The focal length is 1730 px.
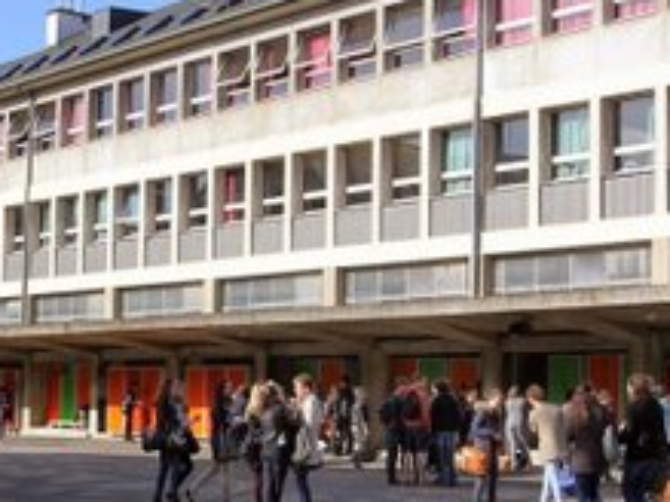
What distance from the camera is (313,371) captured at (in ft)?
140

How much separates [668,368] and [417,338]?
22.3ft

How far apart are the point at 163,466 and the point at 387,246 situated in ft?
63.4

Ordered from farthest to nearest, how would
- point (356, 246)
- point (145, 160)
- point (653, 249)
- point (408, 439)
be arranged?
point (145, 160), point (356, 246), point (653, 249), point (408, 439)

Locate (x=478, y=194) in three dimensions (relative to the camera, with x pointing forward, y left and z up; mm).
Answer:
(37953, -3121, 1234)

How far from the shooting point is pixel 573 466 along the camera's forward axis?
55.7ft

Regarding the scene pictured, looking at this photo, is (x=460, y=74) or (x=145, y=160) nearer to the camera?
(x=460, y=74)

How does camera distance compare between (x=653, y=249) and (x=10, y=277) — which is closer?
(x=653, y=249)

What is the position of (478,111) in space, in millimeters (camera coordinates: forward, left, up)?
(38180, -3139, 3054)

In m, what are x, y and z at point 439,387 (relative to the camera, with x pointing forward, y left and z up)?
(27.14, -1.62, -2.13)

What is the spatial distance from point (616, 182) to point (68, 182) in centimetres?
2156

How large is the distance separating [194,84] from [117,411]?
957cm

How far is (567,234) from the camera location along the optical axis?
36025mm

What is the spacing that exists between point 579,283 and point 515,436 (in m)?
7.33

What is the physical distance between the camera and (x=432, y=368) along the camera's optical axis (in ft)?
128

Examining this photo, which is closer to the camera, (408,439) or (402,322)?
(408,439)

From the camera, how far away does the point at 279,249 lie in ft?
143

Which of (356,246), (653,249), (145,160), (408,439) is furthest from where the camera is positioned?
(145,160)

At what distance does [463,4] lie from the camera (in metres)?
39.6

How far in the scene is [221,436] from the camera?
74.1 ft

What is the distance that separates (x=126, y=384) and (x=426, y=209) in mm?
13076

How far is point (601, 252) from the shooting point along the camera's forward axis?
35595 mm

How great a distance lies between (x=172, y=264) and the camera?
47026 millimetres
